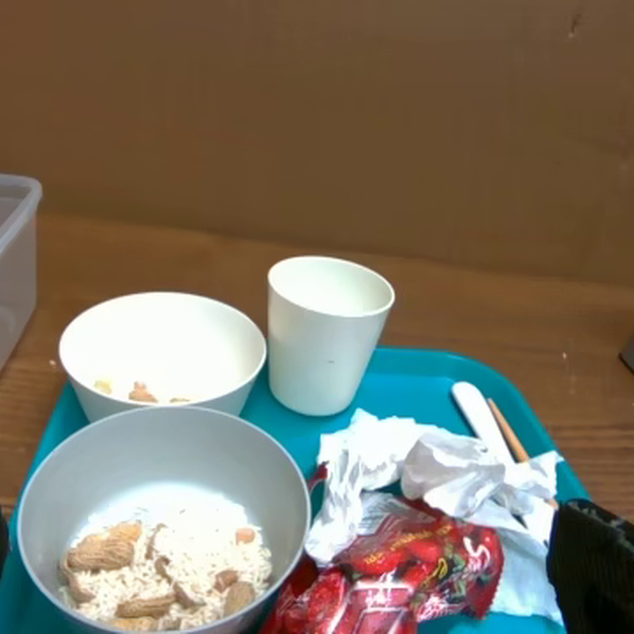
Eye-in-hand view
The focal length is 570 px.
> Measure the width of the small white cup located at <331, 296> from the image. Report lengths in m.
0.067 m
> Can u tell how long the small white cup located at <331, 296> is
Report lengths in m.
0.101 m
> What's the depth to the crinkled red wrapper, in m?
0.213 m
